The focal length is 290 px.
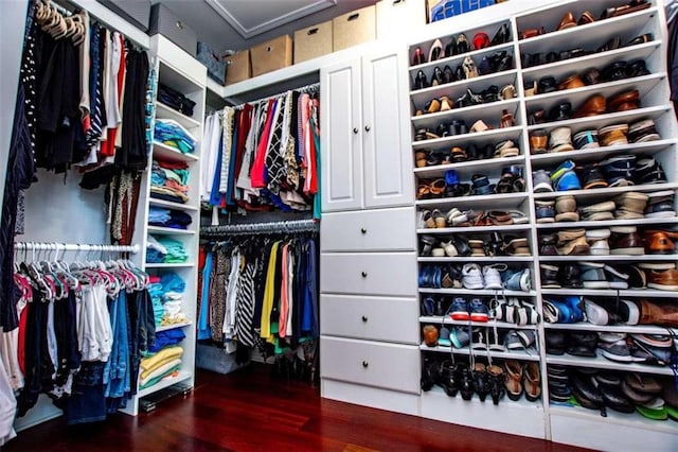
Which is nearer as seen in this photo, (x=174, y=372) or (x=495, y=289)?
(x=495, y=289)

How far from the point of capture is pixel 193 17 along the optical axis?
2227 millimetres

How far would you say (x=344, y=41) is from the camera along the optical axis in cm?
194

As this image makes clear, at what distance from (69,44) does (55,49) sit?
67 mm

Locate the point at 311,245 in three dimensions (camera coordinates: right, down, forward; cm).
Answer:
(-17, 13, 187)

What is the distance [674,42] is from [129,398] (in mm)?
3126

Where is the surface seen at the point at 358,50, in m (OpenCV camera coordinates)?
(0.13, -1.13, 1.88)

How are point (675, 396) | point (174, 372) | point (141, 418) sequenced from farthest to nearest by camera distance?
point (174, 372) → point (141, 418) → point (675, 396)

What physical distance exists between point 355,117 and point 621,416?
6.48ft

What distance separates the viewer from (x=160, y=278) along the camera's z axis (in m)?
1.95

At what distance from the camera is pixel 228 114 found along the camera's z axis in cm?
218

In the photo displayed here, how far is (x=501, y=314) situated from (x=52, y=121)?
7.44 feet

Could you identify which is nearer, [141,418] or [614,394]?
[614,394]

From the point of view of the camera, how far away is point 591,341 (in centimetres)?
135

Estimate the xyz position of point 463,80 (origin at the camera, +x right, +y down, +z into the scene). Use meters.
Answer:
(0.71, -0.83, 1.66)

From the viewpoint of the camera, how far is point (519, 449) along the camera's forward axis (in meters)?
1.28

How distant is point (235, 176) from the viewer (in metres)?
2.07

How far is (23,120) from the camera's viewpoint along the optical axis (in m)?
1.06

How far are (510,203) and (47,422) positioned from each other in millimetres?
2758

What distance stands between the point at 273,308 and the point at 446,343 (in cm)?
104

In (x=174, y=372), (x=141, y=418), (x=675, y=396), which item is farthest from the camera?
(x=174, y=372)

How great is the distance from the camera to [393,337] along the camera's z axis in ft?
5.26
